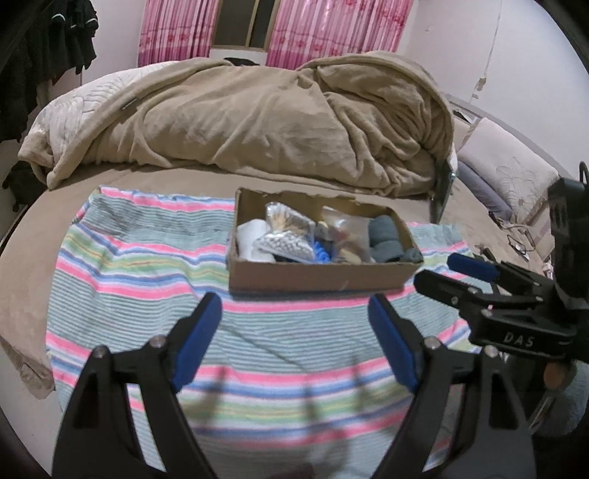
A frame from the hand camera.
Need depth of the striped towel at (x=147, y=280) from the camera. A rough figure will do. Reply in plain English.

Depth: 9 inches.

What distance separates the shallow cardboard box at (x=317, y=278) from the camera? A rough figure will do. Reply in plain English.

It's 10 inches away.

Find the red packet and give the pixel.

This photo doesn't show any red packet.

